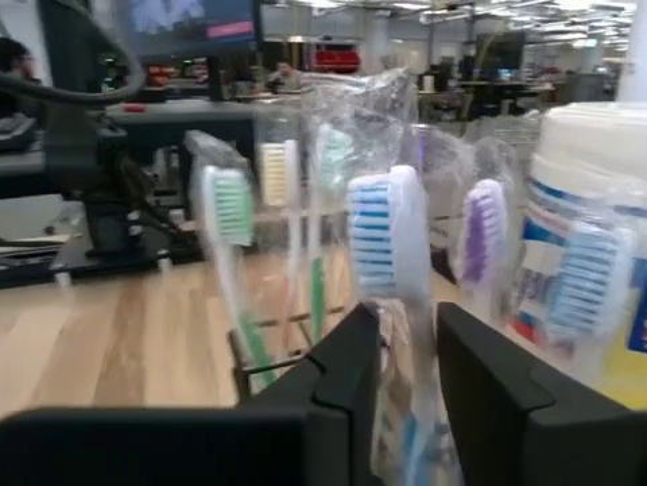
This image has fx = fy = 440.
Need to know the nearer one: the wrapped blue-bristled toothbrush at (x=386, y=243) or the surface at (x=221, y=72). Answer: wrapped blue-bristled toothbrush at (x=386, y=243)
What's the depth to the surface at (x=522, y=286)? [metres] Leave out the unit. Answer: 0.21
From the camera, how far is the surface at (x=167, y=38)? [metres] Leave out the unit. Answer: 1.03
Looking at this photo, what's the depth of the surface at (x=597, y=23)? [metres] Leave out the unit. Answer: 4.85
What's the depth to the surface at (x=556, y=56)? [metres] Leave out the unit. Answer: 4.94
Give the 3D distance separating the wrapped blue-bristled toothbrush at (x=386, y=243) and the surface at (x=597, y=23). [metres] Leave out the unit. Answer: 6.30
